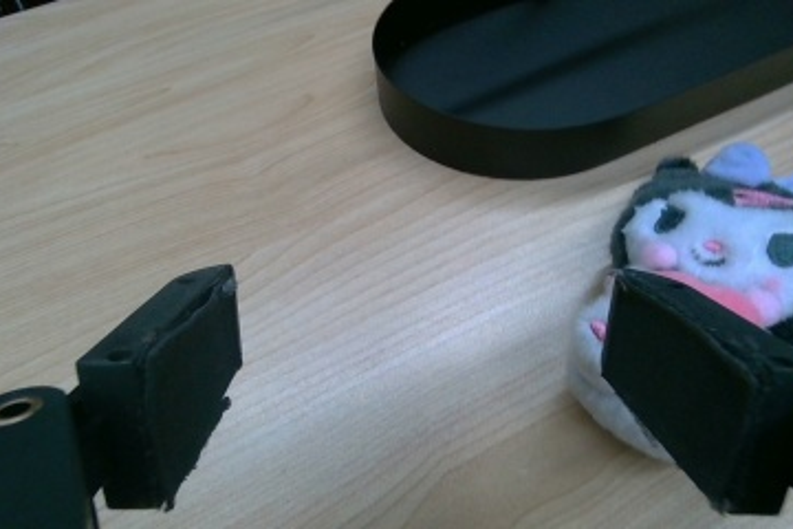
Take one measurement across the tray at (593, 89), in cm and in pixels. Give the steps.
Real size ≈ 19.6 cm
Edges: (379, 89), (774, 89)
Apparent size = 774 − 379 = 395 px
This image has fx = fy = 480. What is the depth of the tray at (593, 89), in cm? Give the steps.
Distance from the camera = focal length × real size ÷ apparent size = 480 × 19.6 ÷ 395 = 23.8 cm
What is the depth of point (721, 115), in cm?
23.6
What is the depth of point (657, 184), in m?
0.169
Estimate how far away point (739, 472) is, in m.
0.065
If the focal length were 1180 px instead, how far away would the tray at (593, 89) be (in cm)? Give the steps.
Distance from the camera = focal length × real size ÷ apparent size = 1180 × 19.6 ÷ 395 = 58.6 cm
